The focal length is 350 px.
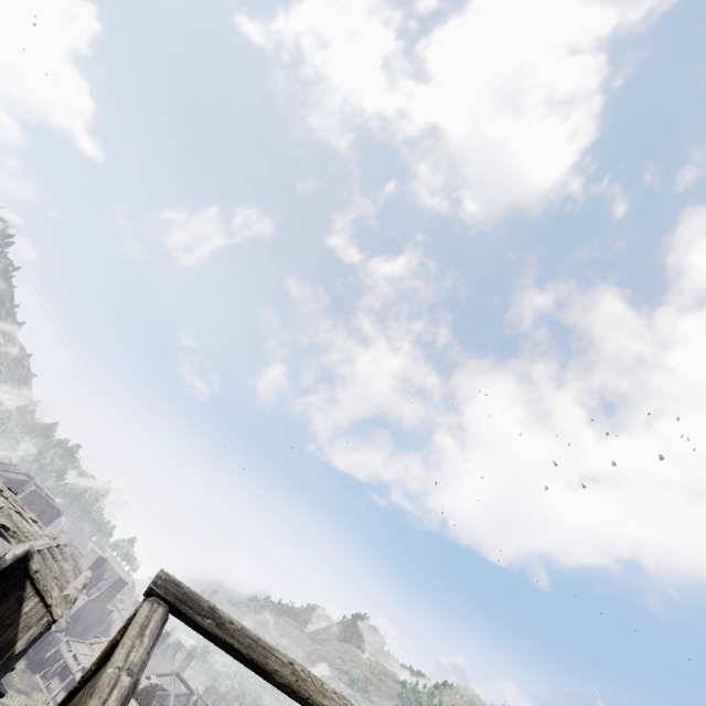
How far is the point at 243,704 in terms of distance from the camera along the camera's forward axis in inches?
3071

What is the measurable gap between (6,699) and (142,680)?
18047 millimetres

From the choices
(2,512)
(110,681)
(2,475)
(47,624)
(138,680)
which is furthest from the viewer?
(2,475)

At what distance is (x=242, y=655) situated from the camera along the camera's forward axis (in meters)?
5.95

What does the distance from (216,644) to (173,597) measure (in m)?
1.09

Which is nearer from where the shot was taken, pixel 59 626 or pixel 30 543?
pixel 30 543

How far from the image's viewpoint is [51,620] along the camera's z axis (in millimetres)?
11070

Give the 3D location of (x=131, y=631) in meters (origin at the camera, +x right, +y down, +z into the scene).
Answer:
(-3.16, 3.98, 5.04)

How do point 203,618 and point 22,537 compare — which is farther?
point 22,537

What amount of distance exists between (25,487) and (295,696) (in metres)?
59.2

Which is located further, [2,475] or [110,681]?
[2,475]

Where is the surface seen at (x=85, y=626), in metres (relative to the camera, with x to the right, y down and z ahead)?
(-40.09, 40.92, 52.91)

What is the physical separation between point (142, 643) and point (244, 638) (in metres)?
1.77

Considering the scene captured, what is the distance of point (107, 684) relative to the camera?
4168 mm

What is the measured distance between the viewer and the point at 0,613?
10.6 metres

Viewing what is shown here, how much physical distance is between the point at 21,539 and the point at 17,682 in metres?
34.2

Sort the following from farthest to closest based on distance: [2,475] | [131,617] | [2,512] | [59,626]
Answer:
[2,475]
[59,626]
[2,512]
[131,617]

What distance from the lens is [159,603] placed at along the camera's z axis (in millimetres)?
5750

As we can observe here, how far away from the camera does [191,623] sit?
233 inches

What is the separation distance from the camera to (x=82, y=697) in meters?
5.55

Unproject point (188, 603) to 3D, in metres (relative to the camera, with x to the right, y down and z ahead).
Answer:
(-2.79, 4.25, 5.98)

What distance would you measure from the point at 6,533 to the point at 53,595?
8.13 feet

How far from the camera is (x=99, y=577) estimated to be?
57156 millimetres
